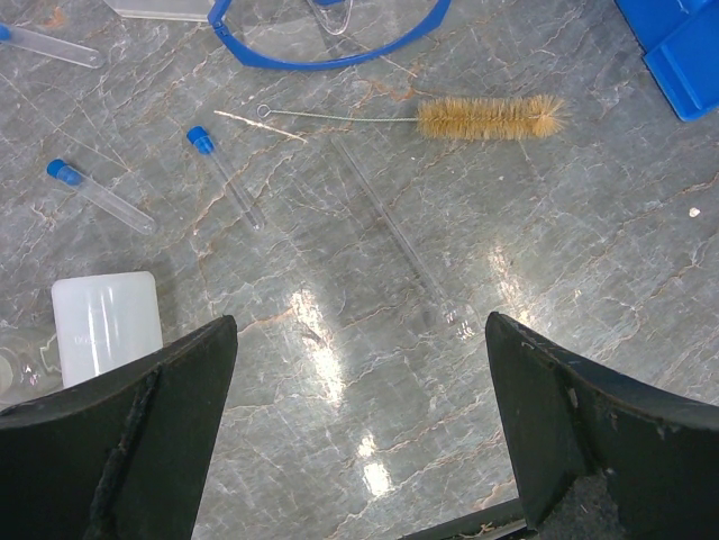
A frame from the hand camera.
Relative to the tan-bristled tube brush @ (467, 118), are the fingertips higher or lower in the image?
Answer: lower
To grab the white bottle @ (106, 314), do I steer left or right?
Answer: left
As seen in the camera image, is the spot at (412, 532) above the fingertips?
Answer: nope
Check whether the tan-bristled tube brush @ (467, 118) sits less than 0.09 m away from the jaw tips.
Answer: nope
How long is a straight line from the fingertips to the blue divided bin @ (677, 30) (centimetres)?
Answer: approx. 27.9 cm
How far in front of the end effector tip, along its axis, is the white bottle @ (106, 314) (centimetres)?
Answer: approx. 7.3 cm
